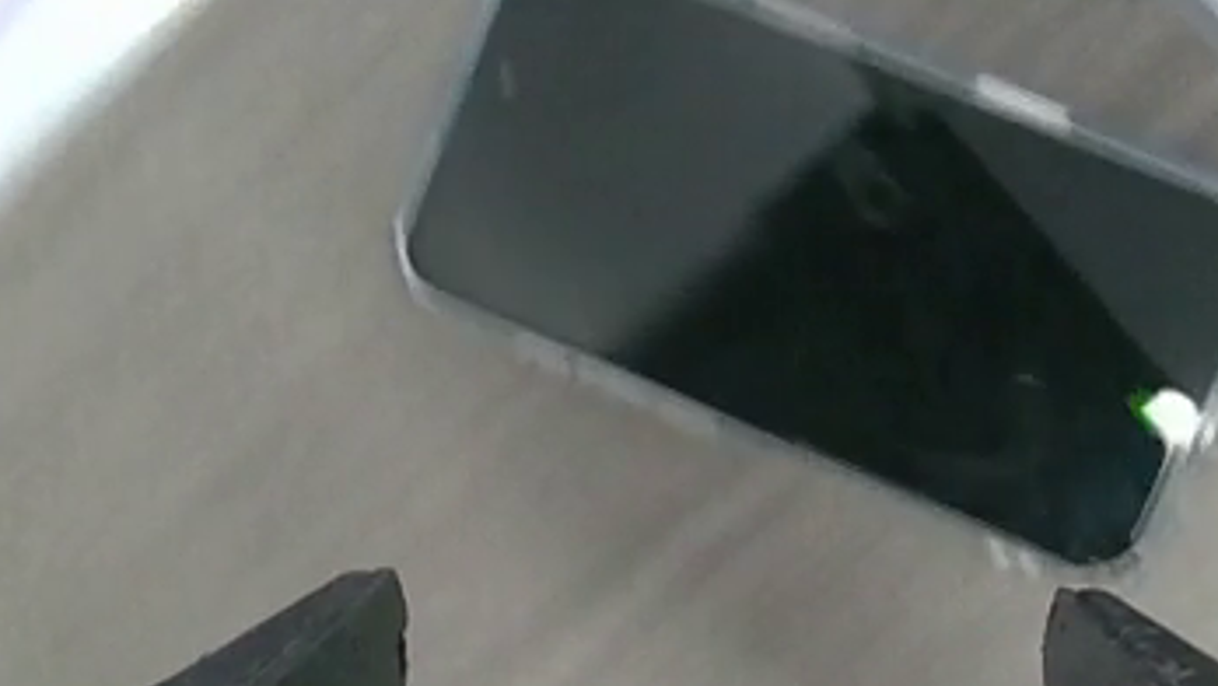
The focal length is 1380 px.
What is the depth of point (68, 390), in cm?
27.8
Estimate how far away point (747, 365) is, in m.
0.25
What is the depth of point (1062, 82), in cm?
24.8
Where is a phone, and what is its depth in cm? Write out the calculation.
Location: (883, 264)
Opposite edges: (460, 92), (1213, 396)
Span in pixels = sqrt((1213 - 460)**2 + (396 - 92)**2) = 812 px
Actual span ~ 14.9 cm
Distance from the camera = focal length * actual span / span in pixels = 1380 * 14.9 / 812 = 25.3 cm
